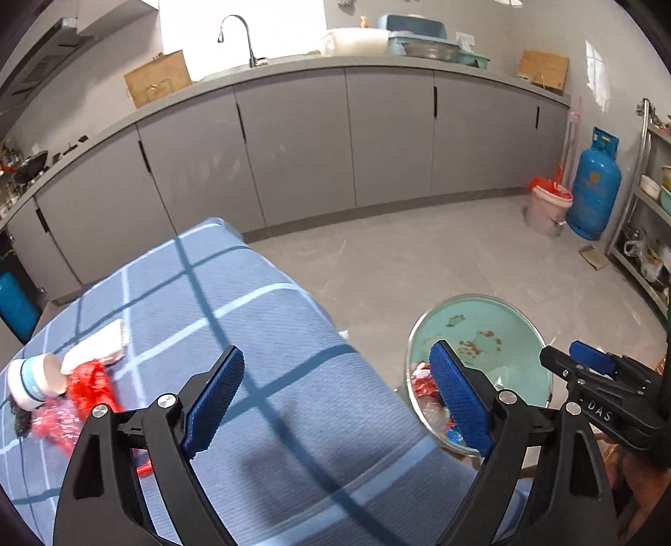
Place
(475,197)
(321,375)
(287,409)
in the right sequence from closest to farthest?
(287,409) → (321,375) → (475,197)

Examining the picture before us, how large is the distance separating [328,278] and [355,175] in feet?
1.595

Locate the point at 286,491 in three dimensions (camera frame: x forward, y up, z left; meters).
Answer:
(0.125, -0.143, 0.032)

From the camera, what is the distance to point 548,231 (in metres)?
1.046

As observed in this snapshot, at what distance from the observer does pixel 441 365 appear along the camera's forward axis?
0.331ft

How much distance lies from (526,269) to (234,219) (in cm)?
133.0

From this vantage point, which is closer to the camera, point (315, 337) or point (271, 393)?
point (271, 393)

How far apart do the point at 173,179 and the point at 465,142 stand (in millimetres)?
1390

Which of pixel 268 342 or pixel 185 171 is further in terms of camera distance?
pixel 185 171

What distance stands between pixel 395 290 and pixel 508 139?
3.767ft

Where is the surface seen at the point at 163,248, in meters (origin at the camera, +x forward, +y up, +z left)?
(0.361, 0.041, 0.281)

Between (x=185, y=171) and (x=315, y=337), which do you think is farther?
(x=185, y=171)

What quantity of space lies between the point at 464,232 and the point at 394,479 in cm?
123.6

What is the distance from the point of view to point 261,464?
0.141 m

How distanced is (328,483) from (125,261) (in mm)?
1452

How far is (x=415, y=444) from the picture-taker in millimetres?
141

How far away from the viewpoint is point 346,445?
14.8 centimetres

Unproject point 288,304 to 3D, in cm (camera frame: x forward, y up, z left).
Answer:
(25.8, -3.1, 4.7)

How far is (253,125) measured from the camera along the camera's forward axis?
873 millimetres

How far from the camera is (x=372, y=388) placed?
184 mm

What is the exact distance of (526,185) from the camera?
136.7 centimetres

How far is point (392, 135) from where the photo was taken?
1026mm

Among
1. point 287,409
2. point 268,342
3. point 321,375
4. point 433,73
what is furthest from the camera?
point 433,73
